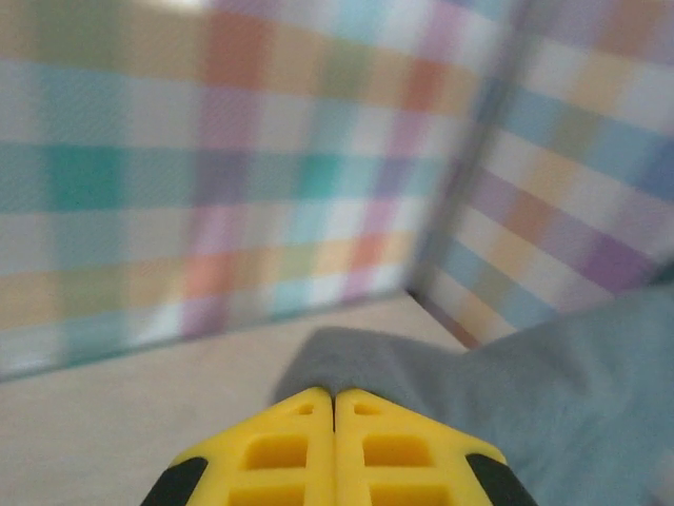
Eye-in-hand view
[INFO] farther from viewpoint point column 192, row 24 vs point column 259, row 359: point column 259, row 359
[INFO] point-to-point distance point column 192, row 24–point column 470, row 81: 52.5 cm
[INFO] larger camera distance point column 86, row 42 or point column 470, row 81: point column 470, row 81
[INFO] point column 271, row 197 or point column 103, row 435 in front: point column 103, row 435
